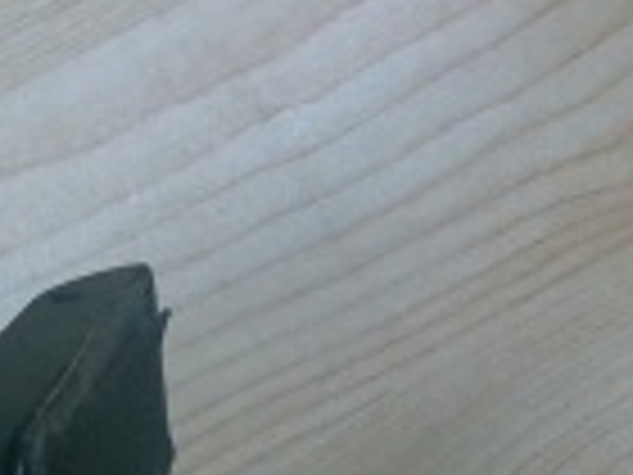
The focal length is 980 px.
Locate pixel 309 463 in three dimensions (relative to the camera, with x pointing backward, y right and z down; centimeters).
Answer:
(-16.7, -0.1, 3.9)

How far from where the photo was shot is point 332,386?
0.563 feet

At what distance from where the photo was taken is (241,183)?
0.185 meters

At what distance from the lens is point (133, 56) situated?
7.68 inches

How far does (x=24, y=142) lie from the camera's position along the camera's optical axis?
19.0 cm

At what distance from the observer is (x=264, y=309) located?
177 millimetres

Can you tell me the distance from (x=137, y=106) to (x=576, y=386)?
0.096 m

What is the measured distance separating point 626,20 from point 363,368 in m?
0.086

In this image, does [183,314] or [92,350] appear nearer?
[92,350]

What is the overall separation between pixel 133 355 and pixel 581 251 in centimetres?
10.4

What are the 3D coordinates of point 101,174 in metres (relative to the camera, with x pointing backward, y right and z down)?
(-0.187, -0.039, -0.011)

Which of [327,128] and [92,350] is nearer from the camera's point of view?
[92,350]

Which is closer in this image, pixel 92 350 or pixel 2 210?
pixel 92 350

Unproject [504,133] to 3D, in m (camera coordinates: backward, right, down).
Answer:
(-0.187, 0.036, -0.019)

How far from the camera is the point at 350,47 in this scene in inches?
7.63

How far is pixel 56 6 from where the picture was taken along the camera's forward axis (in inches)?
7.84

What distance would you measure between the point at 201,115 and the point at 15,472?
12.3 centimetres

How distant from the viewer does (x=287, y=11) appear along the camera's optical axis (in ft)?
0.646

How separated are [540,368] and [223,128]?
73 millimetres

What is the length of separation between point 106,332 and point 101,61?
0.363 feet

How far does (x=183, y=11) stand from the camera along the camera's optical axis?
19.8 cm
